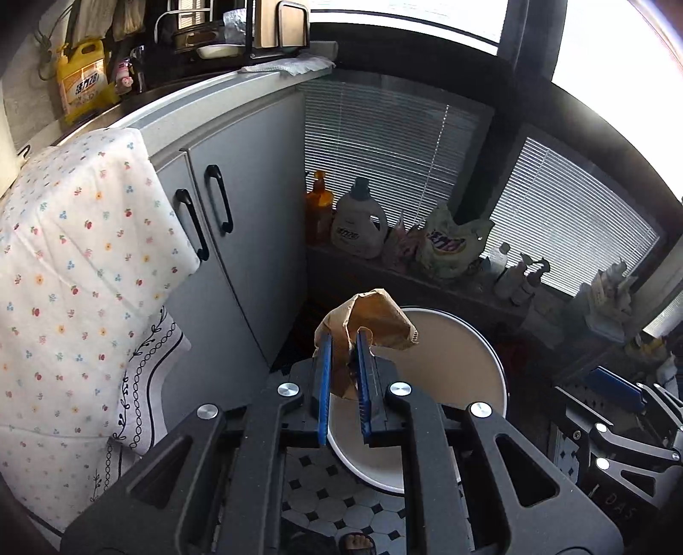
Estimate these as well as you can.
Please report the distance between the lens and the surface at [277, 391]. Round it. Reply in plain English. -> Somewhere near 0.07m.
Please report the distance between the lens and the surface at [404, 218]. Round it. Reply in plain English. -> Somewhere near 0.78m.
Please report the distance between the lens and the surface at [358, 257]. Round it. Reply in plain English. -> Somewhere near 0.81m.
